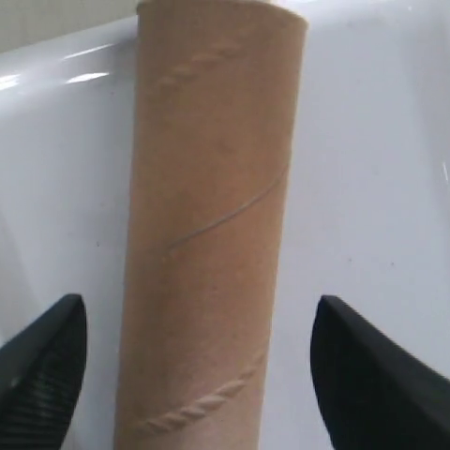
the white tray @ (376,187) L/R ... Right.
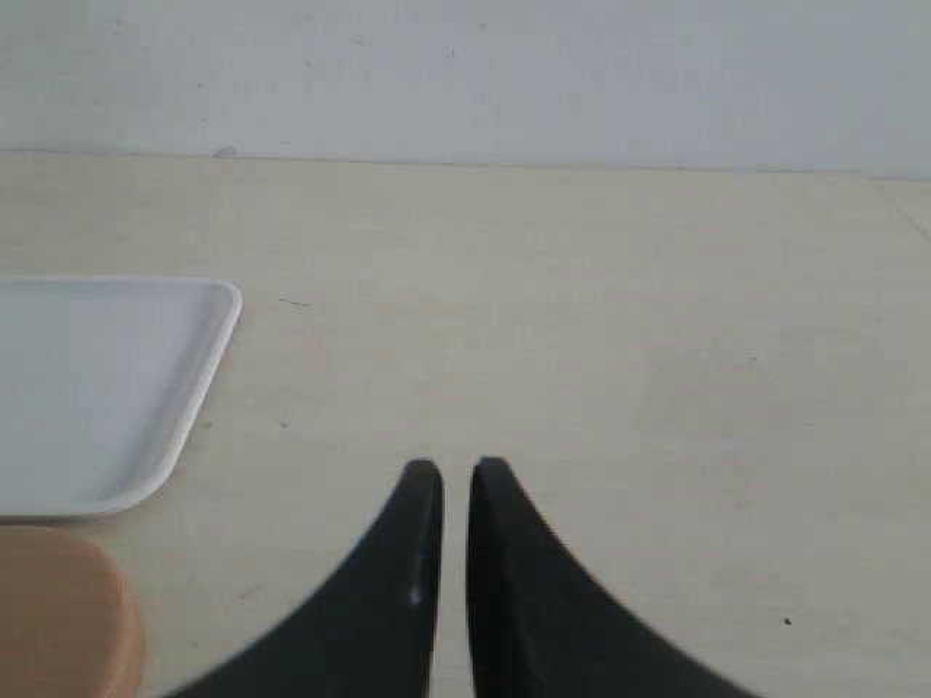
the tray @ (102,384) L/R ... Left.
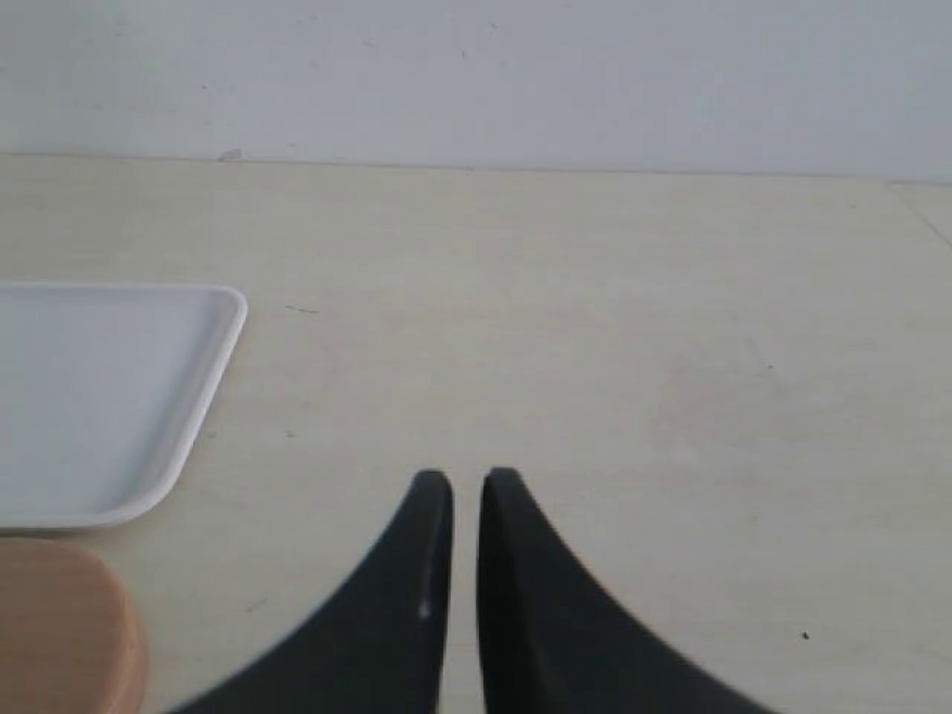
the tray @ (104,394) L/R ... Left.
